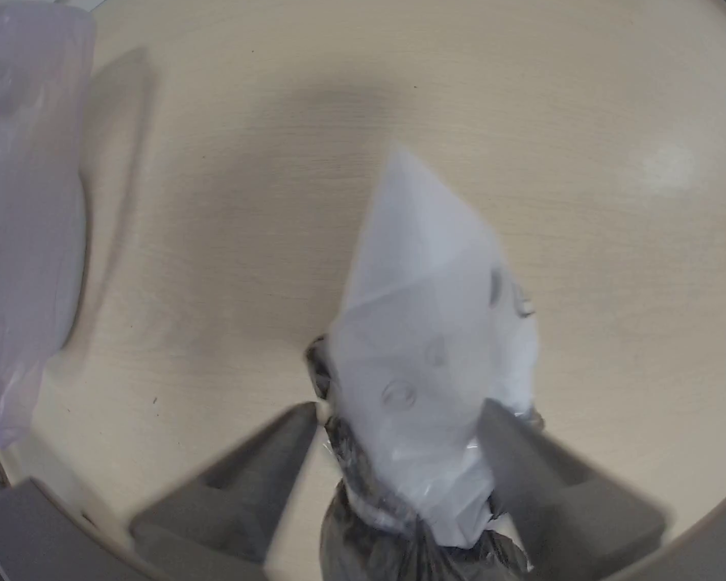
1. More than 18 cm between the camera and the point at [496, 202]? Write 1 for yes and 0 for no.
0
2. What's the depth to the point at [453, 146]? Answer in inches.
4.9 in
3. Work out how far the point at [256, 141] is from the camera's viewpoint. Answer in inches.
5.4 in
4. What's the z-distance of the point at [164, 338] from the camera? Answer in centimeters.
14.2 cm
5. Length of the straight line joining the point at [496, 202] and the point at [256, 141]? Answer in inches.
5.5 in
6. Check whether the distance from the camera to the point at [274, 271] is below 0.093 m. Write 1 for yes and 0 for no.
0
